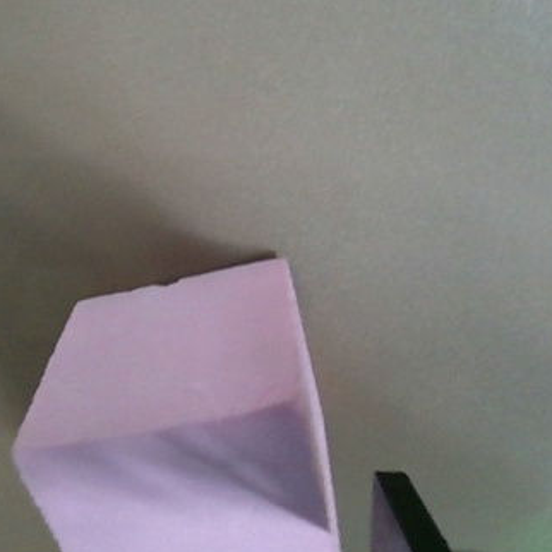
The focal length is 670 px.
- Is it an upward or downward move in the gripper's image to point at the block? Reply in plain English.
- As shown by the wrist cam, the gripper reaches the block in aim by moving up.
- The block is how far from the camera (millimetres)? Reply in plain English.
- Relative to the camera, the block sits at a depth of 135 mm.
